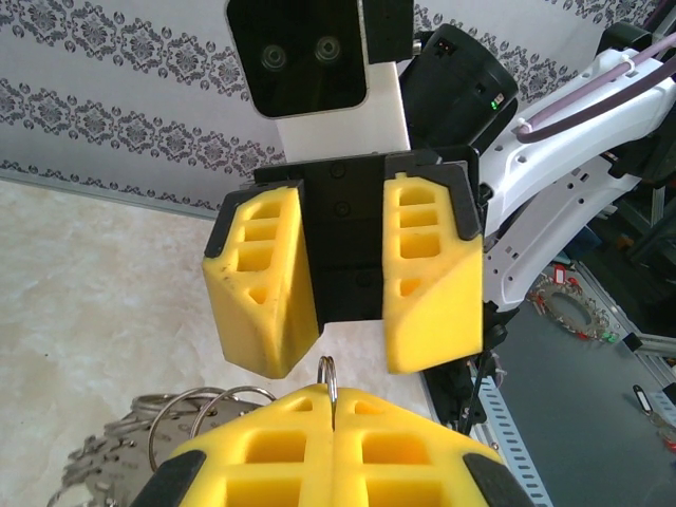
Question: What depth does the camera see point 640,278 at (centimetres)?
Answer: It's roughly 321.1 cm from the lens.

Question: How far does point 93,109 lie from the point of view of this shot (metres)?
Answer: Roughly 0.618 m from the viewpoint.

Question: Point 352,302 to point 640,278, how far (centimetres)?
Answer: Around 387.9 cm.

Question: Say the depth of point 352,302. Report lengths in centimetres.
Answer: It's about 17.6 cm away.

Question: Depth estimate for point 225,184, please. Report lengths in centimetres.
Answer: Around 73.0 cm.

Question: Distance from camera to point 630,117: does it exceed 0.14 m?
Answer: yes

